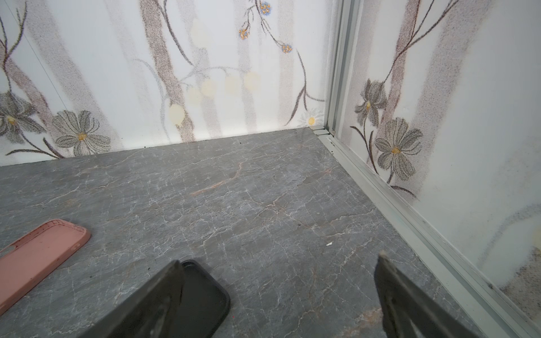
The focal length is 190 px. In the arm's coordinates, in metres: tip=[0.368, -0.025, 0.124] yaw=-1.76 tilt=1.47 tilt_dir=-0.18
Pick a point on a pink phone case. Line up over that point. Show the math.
Pink phone case: at (53, 247)
Where the gripper would land: below the picture
Error right in the picture ≈ -0.276 m
Error up in the picture ≈ 0.095 m
Picture right, in the arm's axes = (cos(yaw), sin(yaw)) = (cos(-1.76), sin(-1.76)) = (-0.188, -0.982)
Picture up, in the arm's axes = (-sin(yaw), cos(yaw)) = (0.982, -0.188)
Move = error right × picture right + error up × picture up = -0.276 × (-0.188, -0.982) + 0.095 × (0.982, -0.188) = (0.145, 0.253) m
New position = tip + move = (0.368, -0.025) + (0.145, 0.253) = (0.513, 0.228) m
Length of the move = √(0.145² + 0.253²) = 0.292 m
Lined up before moving (within 0.02 m)? 0.292 ≥ 0.02, so no
